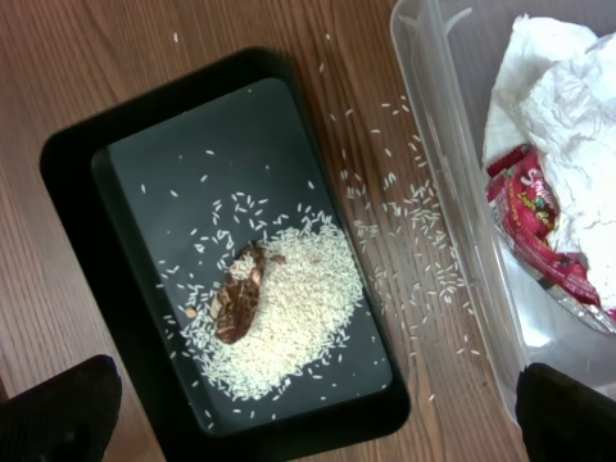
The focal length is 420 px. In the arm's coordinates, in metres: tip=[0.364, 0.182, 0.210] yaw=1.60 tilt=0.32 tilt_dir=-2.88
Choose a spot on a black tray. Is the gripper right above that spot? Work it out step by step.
Black tray: at (230, 111)
Going straight down, the gripper lands at: (342, 238)
Gap right in the picture: about -0.081 m
Gap up in the picture: about 0.090 m
Picture right, in the arm's axes = (cos(yaw), sin(yaw)) = (cos(1.60), sin(1.60)) = (-0.029, 1.000)
Picture up, in the arm's axes = (-sin(yaw), cos(yaw)) = (-1.000, -0.029)
Move = gap right * picture right + gap up * picture up = -0.081 * (-0.029, 1.000) + 0.090 * (-1.000, -0.029) = (-0.088, -0.084) m
New position = tip + move = (0.364, 0.182) + (-0.088, -0.084) = (0.276, 0.098) m
Length of the move = sqrt((-0.088)^2 + (-0.084)^2) = 0.122 m
Lined up (within 0.02 m)? 0.122 >= 0.02, so no
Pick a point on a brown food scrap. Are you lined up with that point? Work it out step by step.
Brown food scrap: at (238, 297)
Going straight down, the gripper lands at: (342, 238)
Gap right in the picture: about -0.073 m
Gap up in the picture: about -0.040 m
Picture right, in the arm's axes = (cos(yaw), sin(yaw)) = (cos(1.60), sin(1.60)) = (-0.029, 1.000)
Picture up, in the arm's axes = (-sin(yaw), cos(yaw)) = (-1.000, -0.029)
Move = gap right * picture right + gap up * picture up = -0.073 * (-0.029, 1.000) + (-0.040) * (-1.000, -0.029) = (0.042, -0.072) m
New position = tip + move = (0.364, 0.182) + (0.042, -0.072) = (0.406, 0.110) m
Length of the move = sqrt(0.042^2 + (-0.072)^2) = 0.083 m
Lined up (within 0.02 m)? 0.083 >= 0.02, so no
